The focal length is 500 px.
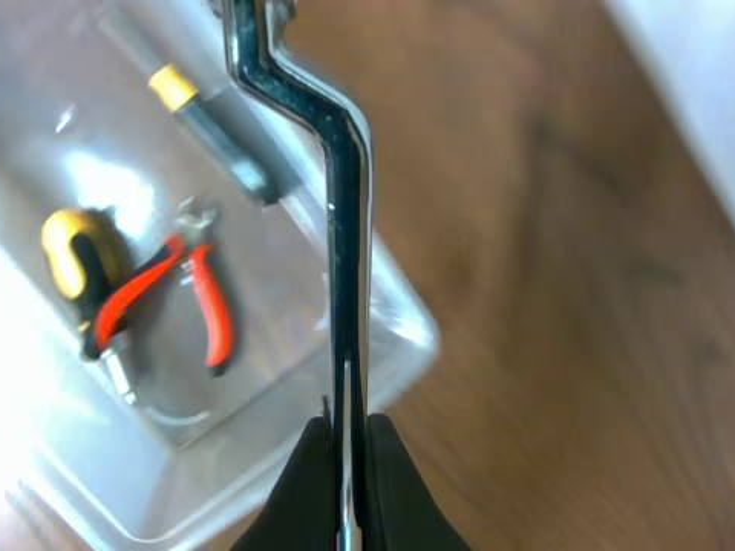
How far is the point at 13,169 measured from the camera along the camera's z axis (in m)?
0.280

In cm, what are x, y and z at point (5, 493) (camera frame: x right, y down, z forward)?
(-22.6, 13.6, 29.7)

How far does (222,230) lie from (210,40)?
115 millimetres

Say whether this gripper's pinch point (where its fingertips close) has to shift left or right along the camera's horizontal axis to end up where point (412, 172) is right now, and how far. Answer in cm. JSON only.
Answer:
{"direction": "right", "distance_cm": 3.5}

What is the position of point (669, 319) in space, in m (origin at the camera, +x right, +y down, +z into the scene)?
(0.231, 0.033, 0.389)

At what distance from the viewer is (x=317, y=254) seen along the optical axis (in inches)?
12.73

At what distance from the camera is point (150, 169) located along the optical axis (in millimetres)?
297

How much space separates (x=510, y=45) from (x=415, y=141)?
0.094 m

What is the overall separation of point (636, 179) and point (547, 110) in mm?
87

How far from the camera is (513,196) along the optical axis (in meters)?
0.352

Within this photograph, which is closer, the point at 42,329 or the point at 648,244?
the point at 42,329

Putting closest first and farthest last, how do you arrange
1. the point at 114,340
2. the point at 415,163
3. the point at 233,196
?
the point at 114,340 < the point at 233,196 < the point at 415,163

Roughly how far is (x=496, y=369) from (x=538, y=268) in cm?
7.8

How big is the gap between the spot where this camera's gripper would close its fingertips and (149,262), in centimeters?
23.4

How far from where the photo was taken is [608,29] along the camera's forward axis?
0.355 metres

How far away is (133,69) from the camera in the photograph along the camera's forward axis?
0.949ft

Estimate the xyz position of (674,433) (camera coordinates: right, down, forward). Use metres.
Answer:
(0.242, 0.125, 0.401)

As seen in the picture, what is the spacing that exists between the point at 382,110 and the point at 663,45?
0.210 meters

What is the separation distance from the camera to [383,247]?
0.335 m

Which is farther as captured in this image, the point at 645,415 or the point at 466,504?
the point at 645,415

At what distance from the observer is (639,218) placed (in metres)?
0.375

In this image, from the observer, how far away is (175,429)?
31.6 centimetres

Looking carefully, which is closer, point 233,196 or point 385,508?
point 385,508

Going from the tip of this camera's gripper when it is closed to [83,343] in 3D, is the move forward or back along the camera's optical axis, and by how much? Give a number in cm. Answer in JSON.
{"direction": "forward", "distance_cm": 17.5}

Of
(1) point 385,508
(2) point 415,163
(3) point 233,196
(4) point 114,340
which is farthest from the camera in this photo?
(2) point 415,163

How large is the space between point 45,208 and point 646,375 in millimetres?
436

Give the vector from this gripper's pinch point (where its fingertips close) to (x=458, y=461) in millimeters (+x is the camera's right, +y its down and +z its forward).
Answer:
(70, 100, 268)
